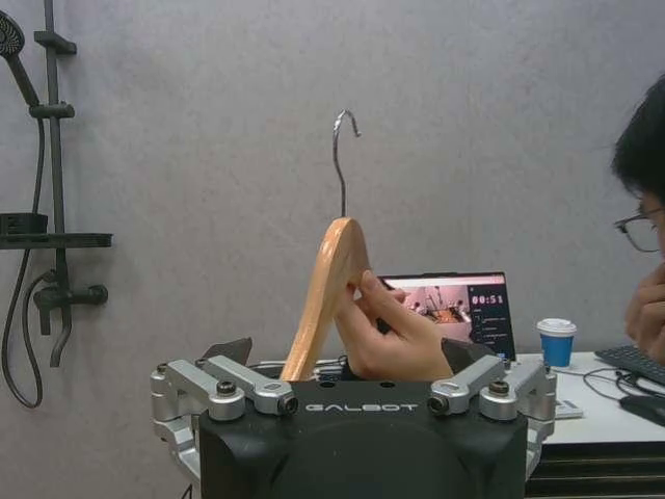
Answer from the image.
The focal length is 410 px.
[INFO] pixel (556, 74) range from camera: 1175 millimetres.
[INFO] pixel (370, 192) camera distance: 1193 millimetres.
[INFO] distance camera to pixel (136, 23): 1170 millimetres.
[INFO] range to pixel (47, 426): 1223 millimetres.
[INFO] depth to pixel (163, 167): 1189 millimetres.
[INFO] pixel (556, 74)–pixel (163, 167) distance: 1180 millimetres.
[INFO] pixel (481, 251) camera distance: 1201 millimetres.
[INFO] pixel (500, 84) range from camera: 1177 millimetres.
